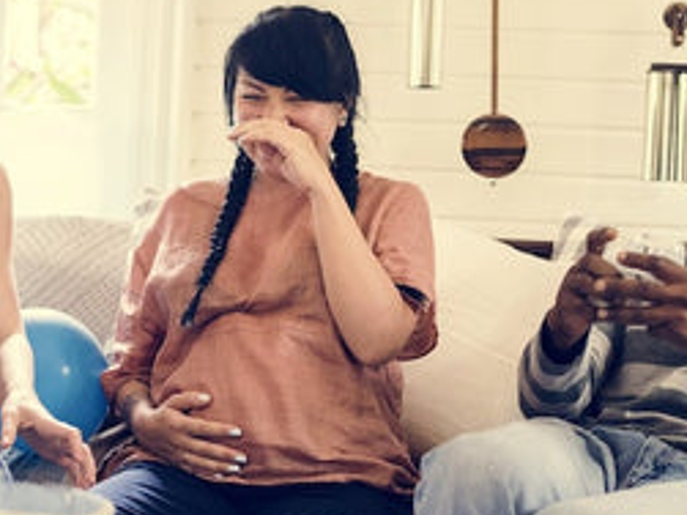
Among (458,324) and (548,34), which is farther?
(548,34)

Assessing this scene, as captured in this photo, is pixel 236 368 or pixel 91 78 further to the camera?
pixel 91 78

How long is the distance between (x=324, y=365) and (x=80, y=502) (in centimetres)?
94

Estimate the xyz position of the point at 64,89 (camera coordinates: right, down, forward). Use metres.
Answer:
(-0.67, -0.41, 3.64)

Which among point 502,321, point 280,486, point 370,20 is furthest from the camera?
point 370,20

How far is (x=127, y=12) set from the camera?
11.8 feet

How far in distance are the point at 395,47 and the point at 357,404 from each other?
159cm

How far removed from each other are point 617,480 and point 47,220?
1171 mm

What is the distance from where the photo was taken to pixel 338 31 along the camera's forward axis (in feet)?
7.27

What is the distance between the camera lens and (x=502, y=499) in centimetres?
188

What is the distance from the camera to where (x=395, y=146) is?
358 cm

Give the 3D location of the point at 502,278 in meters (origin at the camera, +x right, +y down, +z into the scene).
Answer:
(0.26, 0.03, 2.56)

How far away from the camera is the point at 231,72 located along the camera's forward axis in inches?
88.8

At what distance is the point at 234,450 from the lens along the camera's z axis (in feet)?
6.71

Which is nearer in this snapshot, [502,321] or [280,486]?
[280,486]

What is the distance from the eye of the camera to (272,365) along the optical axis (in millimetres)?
2098

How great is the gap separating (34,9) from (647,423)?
2.01 meters

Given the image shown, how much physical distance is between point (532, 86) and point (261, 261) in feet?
5.04

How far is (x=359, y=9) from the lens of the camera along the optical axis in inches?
140

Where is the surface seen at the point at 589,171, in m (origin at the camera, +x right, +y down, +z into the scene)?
(0.56, -0.20, 3.58)

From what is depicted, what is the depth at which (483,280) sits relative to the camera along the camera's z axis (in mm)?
2562

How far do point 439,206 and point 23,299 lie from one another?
1.24 m

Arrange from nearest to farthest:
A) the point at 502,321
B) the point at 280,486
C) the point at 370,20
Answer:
1. the point at 280,486
2. the point at 502,321
3. the point at 370,20
